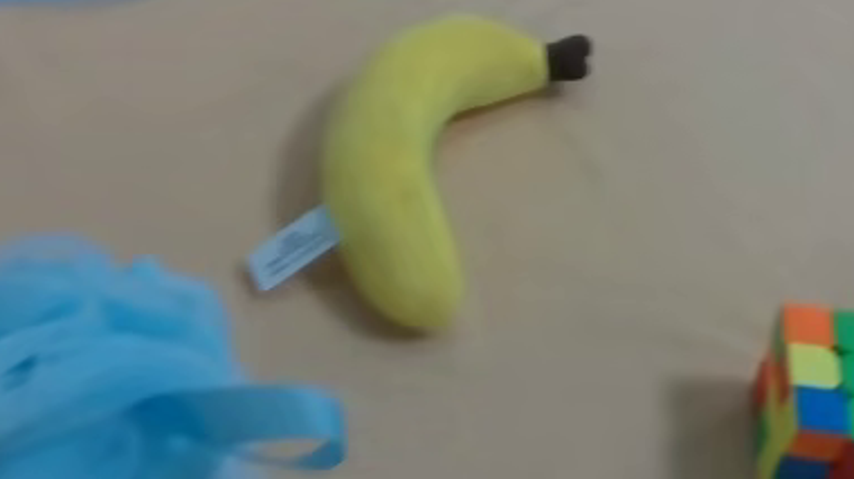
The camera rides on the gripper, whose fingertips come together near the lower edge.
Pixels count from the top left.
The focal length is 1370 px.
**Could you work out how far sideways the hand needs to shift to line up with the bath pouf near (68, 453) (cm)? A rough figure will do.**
left 13cm

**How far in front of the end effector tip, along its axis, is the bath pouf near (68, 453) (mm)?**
238mm

